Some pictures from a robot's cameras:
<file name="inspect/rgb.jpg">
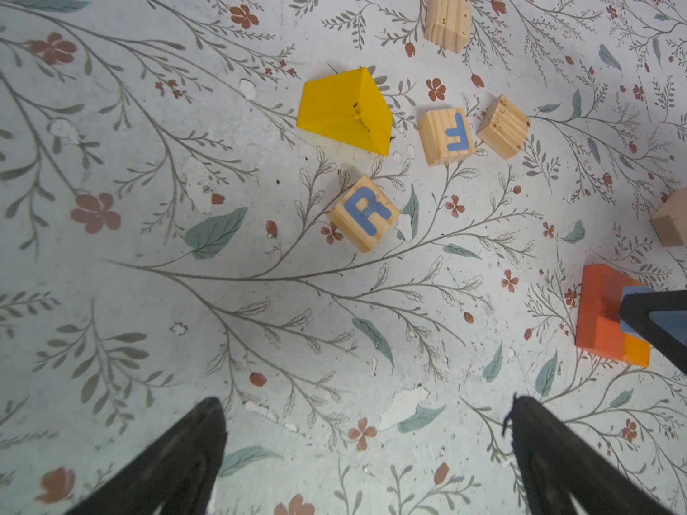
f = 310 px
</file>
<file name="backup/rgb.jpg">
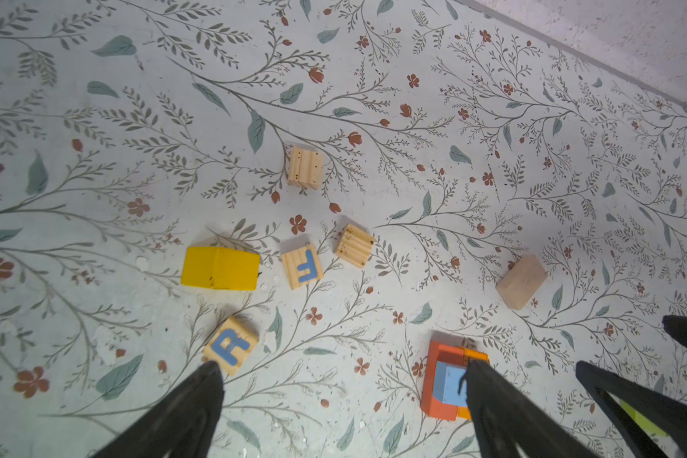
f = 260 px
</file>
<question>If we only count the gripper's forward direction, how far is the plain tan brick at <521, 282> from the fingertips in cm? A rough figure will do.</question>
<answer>17</answer>
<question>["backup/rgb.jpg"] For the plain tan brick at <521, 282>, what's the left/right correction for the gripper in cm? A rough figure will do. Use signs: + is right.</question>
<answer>+20</answer>
